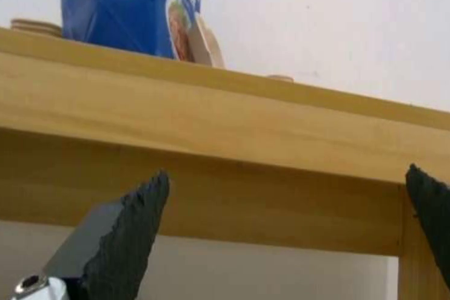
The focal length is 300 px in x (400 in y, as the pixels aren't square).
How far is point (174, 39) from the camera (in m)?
0.50
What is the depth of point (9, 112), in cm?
38.8
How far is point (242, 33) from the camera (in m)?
0.84
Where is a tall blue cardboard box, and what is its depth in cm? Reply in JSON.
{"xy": [129, 6], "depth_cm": 45.3}
